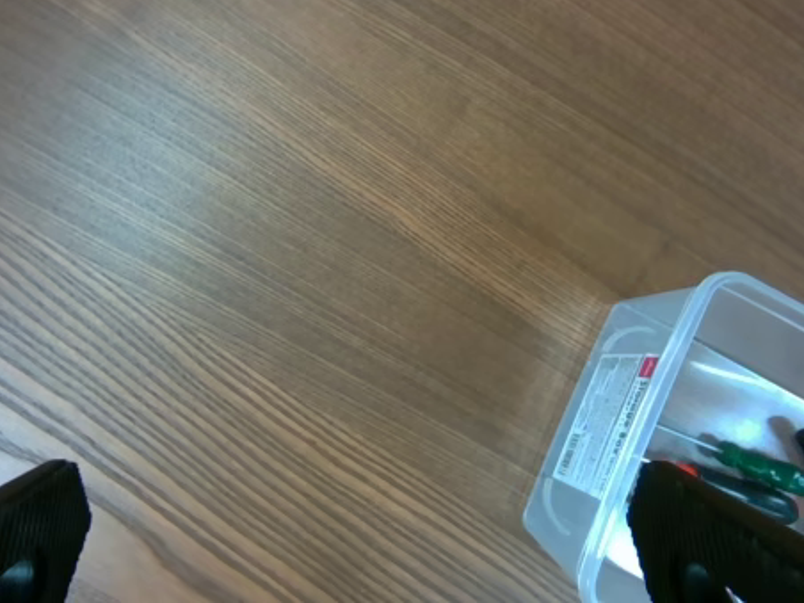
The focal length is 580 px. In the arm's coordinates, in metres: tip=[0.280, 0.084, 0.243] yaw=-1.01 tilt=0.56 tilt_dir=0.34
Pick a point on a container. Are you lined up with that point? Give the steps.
Container: pixel (721, 363)
Where the gripper would land: (304, 377)
Gap right in the picture: about 0.279 m
Gap up in the picture: about 0.008 m
Picture right, in the arm's axes = (cos(yaw), sin(yaw)) = (cos(-1.01), sin(-1.01)) = (0.532, -0.847)
Picture up, in the arm's axes = (-sin(yaw), cos(yaw)) = (0.847, 0.532)
Move = gap right * picture right + gap up * picture up = 0.279 * (0.532, -0.847) + 0.008 * (0.847, 0.532) = (0.155, -0.232) m
Goal = tip + move = (0.280, 0.084) + (0.155, -0.232) = (0.435, -0.148) m
Length of the move = sqrt(0.155^2 + (-0.232)^2) = 0.279 m
Lined up (within 0.02 m)? 0.279 >= 0.02, so no
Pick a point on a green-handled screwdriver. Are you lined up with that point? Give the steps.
Green-handled screwdriver: pixel (767, 470)
Where the gripper would land: (304, 377)
Gap right in the picture: about 0.300 m
Gap up in the picture: about -0.061 m
Picture right, in the arm's axes = (cos(yaw), sin(yaw)) = (cos(-1.01), sin(-1.01)) = (0.532, -0.847)
Picture up, in the arm's axes = (-sin(yaw), cos(yaw)) = (0.847, 0.532)
Move = gap right * picture right + gap up * picture up = 0.300 * (0.532, -0.847) + (-0.061) * (0.847, 0.532) = (0.108, -0.287) m
Goal = tip + move = (0.280, 0.084) + (0.108, -0.287) = (0.388, -0.203) m
Length of the move = sqrt(0.108^2 + (-0.287)^2) = 0.307 m
Lined up (within 0.02 m)? 0.307 >= 0.02, so no
